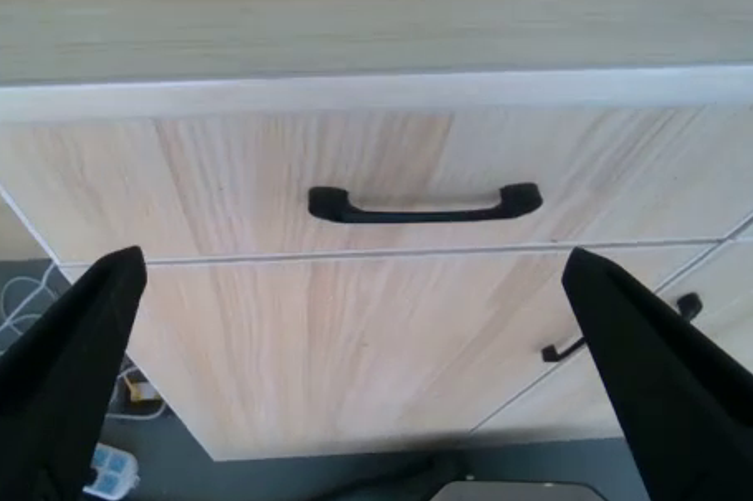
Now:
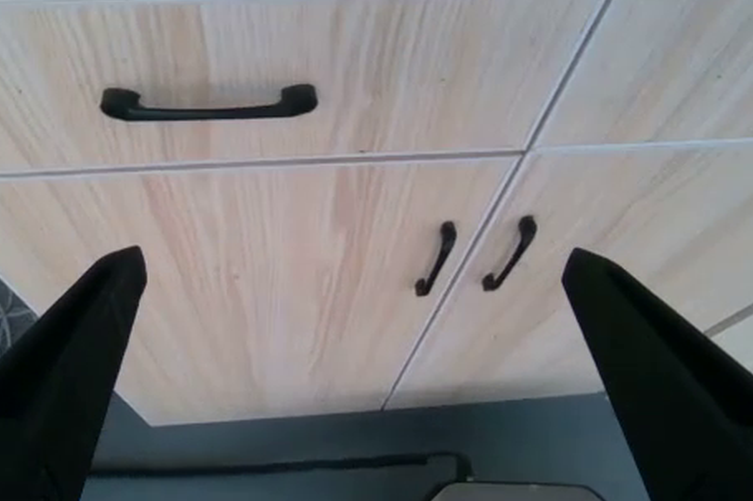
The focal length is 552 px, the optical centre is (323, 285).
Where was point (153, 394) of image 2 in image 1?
[231, 437]
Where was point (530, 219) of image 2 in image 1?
[694, 296]
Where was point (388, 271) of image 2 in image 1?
[520, 340]
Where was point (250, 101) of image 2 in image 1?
[468, 200]
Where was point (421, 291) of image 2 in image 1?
[550, 357]
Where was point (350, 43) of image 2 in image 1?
[596, 147]
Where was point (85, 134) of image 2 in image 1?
[271, 226]
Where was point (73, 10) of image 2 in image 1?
[316, 117]
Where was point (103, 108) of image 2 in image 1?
[312, 208]
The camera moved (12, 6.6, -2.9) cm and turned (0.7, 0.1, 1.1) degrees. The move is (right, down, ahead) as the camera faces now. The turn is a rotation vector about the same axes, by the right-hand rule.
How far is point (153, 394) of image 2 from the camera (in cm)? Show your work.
In image 1: (231, 437)
Lens distortion: small
With the camera's turn undone = (231, 437) rotated by (-0.7, -0.1, -1.1) degrees = (233, 446)
Shift in x = 233 - 153 = 80 px
Pixels from centre = 233 - 323 = -90 px
Depth = (focal length * move right - pixels from centre * move ahead) / shift = (552 * 12 - (-90) * (-2.9)) / 80 = (6624 - 261) / 80 = 6363 / 80 = 79.5 cm
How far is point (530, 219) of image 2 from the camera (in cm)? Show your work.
In image 1: (694, 296)
Lens distortion: small
With the camera's turn undone = (694, 296) rotated by (-0.7, -0.1, -1.1) degrees = (693, 296)
Shift in x = 693 - 530 = 163 px
Pixels from centre = 693 - 323 = 370 px
Depth = (focal length * move right - pixels from centre * move ahead) / shift = (552 * 12 - 370 * (-2.9)) / 163 = (6624 - (-1073)) / 163 = 7697 / 163 = 47.2 cm
